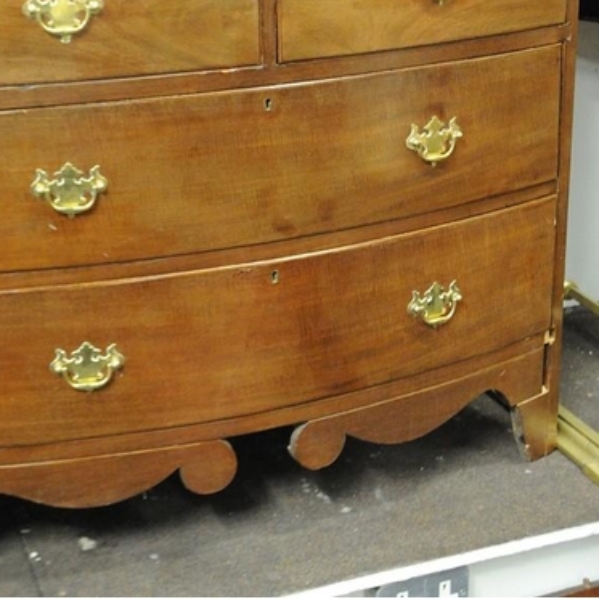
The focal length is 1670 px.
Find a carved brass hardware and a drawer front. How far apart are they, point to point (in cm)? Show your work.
Carved brass hardware: at (61, 10), depth ≈ 213.7 cm
Drawer front: at (203, 167), depth ≈ 224.5 cm
Difference in the image plane ≈ 26.9 cm
Depth difference = 224.5 - 213.7 = 10.8 cm
Total distance = sqrt(difference in the image plane^2 + depth difference^2) = sqrt(26.9^2 + 10.8^2) = 29.0 cm
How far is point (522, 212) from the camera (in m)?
2.481
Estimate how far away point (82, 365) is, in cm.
227.9
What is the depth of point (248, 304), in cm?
231.6
